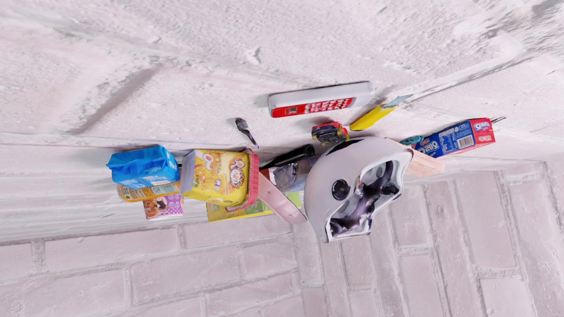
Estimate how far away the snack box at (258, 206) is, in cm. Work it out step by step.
Edges: (206, 213), (300, 201)
True span parallel to the image plane ≈ 25.5 cm
Span in pixels = sqrt((300 - 206)^2 + (213 - 201)^2) = 95 px
Focal length ≈ 400 px
Depth = focal length * true span / span in pixels = 400 * 25.5 / 95 = 107.4 cm
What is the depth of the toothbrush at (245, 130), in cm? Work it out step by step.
Edges: (241, 118), (256, 147)
True span parallel to the image plane ≈ 5.5 cm
Span in pixels = sqrt((256 - 241)^2 + (147 - 118)^2) = 33 px
Depth = focal length * true span / span in pixels = 400 * 5.5 / 33 = 66.7 cm
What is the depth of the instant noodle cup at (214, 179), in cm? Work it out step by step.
Edges: (180, 179), (258, 179)
True span parallel to the image plane ≈ 14.7 cm
Span in pixels = 258 - 180 = 78 px
Depth = focal length * true span / span in pixels = 400 * 14.7 / 78 = 75.4 cm
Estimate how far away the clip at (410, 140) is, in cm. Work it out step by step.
Edges: (401, 143), (423, 136)
True span parallel to the image plane ≈ 5.4 cm
Span in pixels = sqrt((423 - 401)^2 + (143 - 136)^2) = 23 px
Depth = focal length * true span / span in pixels = 400 * 5.4 / 23 = 93.9 cm
